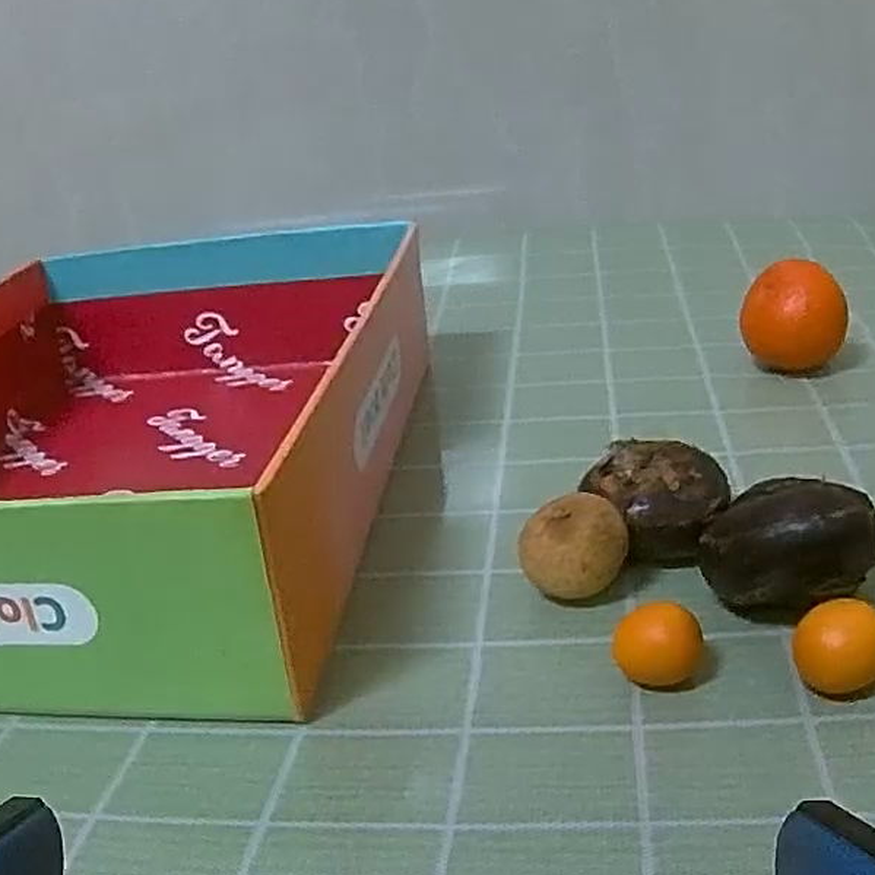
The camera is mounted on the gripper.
The tan round fruit at (x=573, y=542) has a width of 1.1 inches.
The camera is separated from the tan round fruit at (x=573, y=542) by 10.1 inches.
Depth-wise, of the colourful box and the brownish fruit at (x=662, y=490), the nearer is the colourful box.
